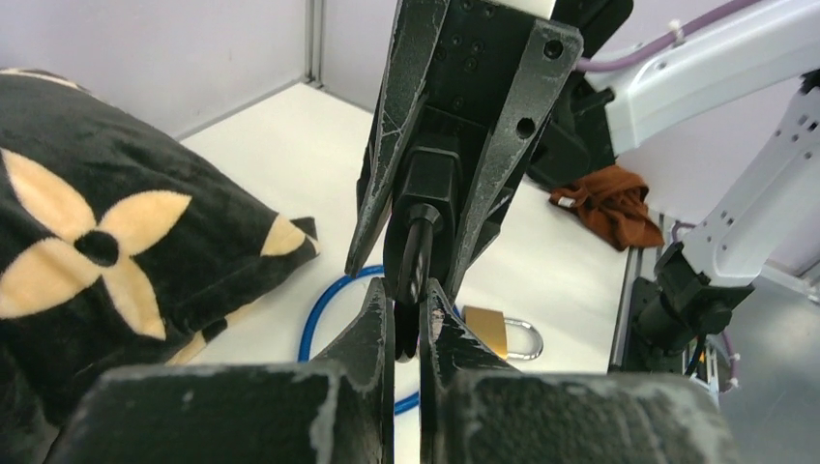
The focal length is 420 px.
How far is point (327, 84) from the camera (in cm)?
94.0
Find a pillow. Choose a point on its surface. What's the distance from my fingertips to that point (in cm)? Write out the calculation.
Where the fingertips would meet: pixel (410, 286), depth ≈ 14.9 cm
Pillow: pixel (146, 248), depth ≈ 34.9 cm
Forward = object depth - fingertip depth = 34.9 - 14.9 = 20.0 cm
Right of the fingertips ≈ -22.5 cm
Down from the fingertips ≈ -0.6 cm
Straight-line distance = √(forward² + right² + down²) = √(20.0² + (-22.5)² + (-0.6)²) = 30.1 cm
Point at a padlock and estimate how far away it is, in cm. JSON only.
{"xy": [485, 321], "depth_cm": 50.3}
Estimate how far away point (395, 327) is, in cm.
9.7
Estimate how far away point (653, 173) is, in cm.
74.1
